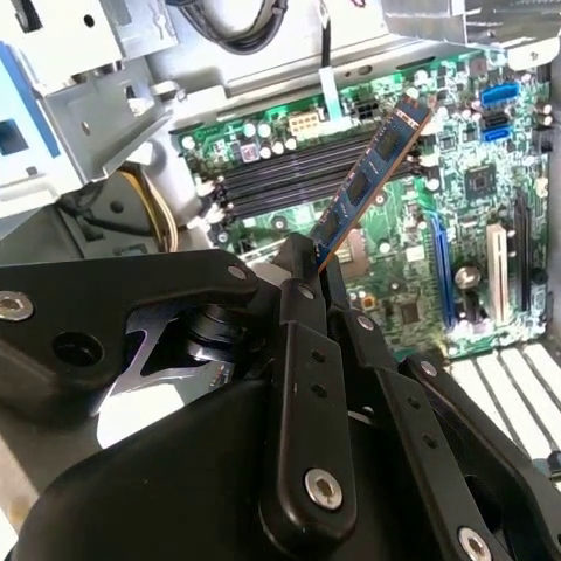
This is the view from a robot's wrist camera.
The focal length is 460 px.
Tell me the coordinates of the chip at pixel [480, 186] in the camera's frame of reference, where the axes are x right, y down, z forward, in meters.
(0.138, -0.067, 0.329)
